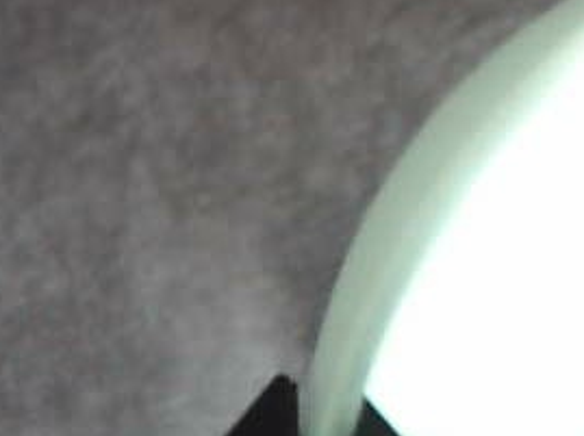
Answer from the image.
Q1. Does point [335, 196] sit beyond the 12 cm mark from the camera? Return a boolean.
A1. true

